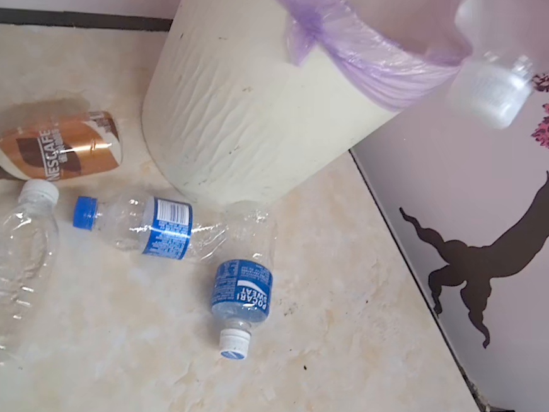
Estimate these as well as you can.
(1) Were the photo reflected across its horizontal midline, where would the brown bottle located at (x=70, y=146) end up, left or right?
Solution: left
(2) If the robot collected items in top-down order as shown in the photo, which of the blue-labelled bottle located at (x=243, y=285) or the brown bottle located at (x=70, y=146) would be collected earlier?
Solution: the brown bottle
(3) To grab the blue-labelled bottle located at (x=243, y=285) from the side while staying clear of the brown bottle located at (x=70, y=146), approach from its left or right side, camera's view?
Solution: right
